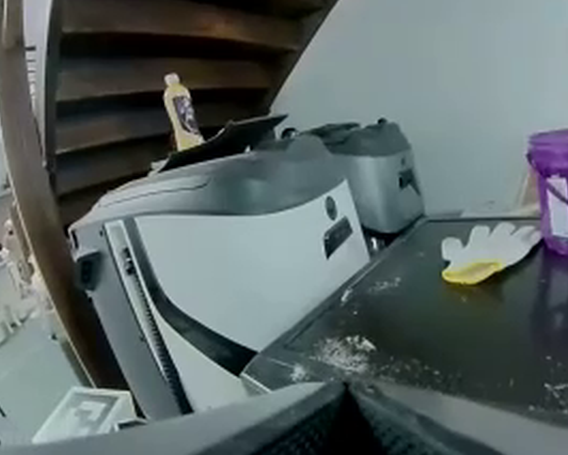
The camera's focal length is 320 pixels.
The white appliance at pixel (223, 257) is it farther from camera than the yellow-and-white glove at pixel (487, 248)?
yes
